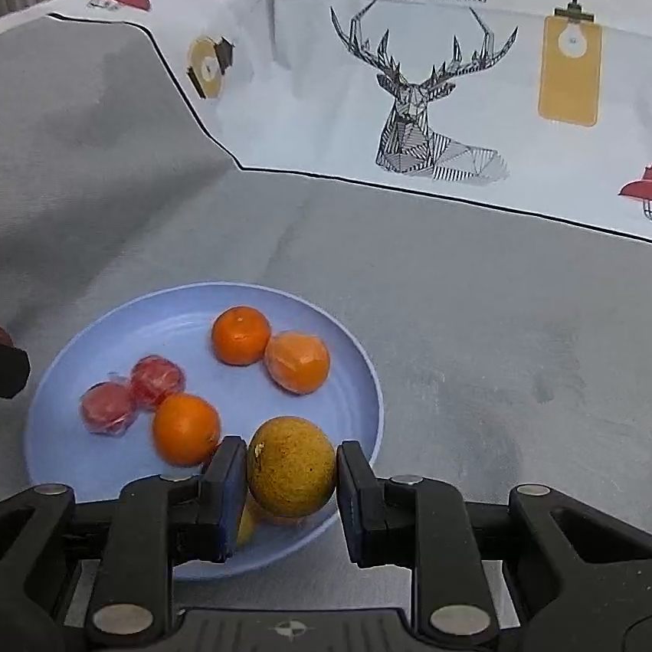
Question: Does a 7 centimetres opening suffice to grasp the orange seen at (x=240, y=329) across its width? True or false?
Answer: true

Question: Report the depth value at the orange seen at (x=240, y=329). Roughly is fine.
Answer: 34 centimetres

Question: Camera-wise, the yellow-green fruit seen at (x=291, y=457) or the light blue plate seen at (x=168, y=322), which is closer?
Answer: the yellow-green fruit

